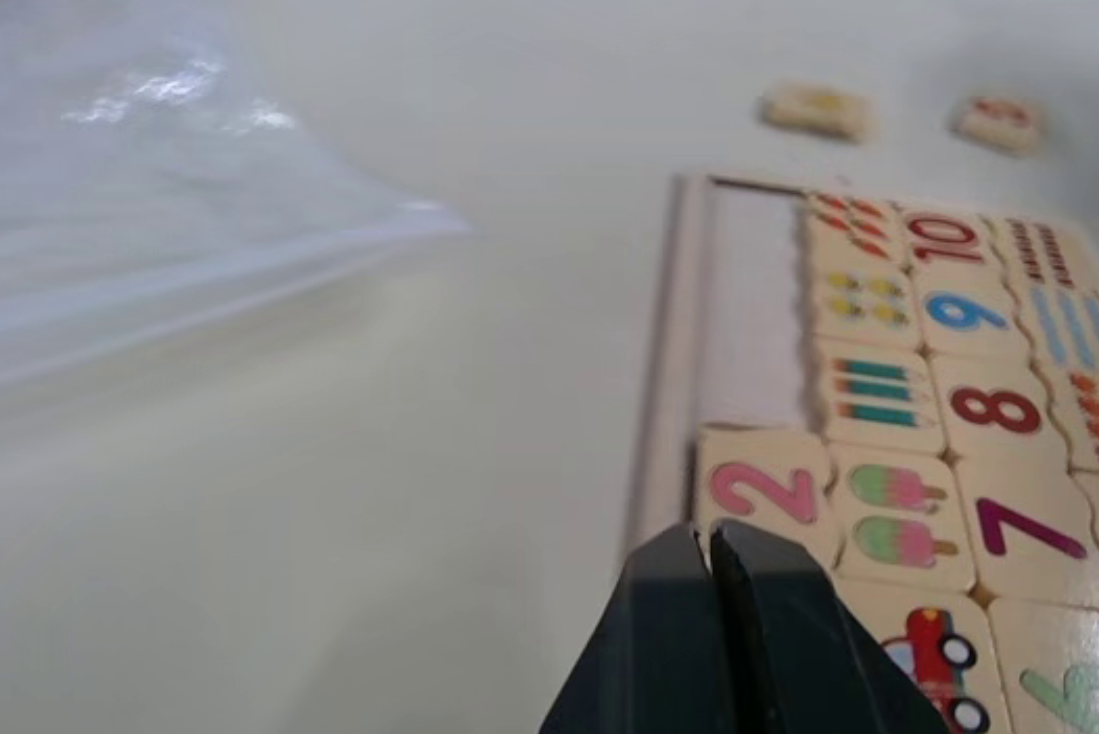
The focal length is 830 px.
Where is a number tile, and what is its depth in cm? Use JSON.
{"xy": [765, 479], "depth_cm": 16.9}
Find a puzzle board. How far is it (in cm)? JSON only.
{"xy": [918, 390], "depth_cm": 19.3}
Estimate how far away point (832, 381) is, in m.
0.192
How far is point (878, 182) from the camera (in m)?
0.272
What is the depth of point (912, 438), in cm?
18.1
